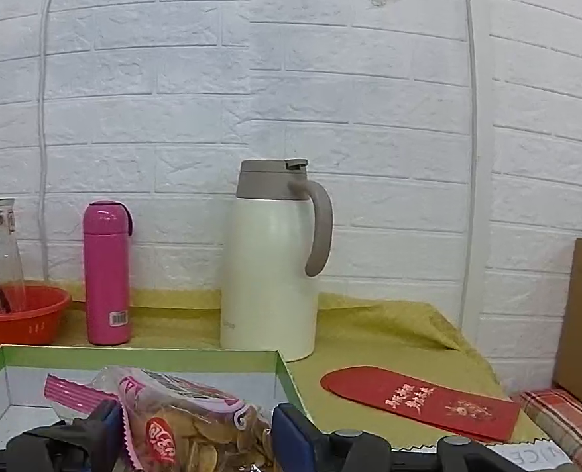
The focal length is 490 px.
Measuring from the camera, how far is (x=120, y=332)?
0.652 metres

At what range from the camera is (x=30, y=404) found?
0.426 m

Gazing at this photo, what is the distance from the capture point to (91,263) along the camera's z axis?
0.635 metres

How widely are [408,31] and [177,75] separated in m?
0.360

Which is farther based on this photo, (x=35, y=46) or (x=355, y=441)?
(x=35, y=46)

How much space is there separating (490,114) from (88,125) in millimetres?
622

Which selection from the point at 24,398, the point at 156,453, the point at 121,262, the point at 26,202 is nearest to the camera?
the point at 156,453

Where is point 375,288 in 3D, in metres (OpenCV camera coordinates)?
(0.131, 0.078, 0.755)

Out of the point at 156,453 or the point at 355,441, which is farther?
the point at 156,453

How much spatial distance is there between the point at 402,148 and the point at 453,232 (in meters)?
0.152

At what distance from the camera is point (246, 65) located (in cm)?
70.2

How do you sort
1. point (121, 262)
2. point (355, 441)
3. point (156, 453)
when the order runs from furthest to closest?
point (121, 262) > point (156, 453) > point (355, 441)

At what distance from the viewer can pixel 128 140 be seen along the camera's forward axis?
702 millimetres

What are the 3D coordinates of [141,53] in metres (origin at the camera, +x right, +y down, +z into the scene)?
(-0.214, -0.281, 0.688)

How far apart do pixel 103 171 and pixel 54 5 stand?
29.5 cm

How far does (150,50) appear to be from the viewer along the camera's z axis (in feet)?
2.257

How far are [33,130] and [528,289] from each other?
845 mm

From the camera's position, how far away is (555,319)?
0.779 m

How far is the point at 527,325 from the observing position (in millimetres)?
777

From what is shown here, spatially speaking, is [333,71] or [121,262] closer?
[121,262]

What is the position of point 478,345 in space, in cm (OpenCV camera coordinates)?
(32.1, 17.4, 77.5)

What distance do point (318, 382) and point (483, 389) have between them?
0.208 m

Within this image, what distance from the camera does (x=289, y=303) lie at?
2.049ft
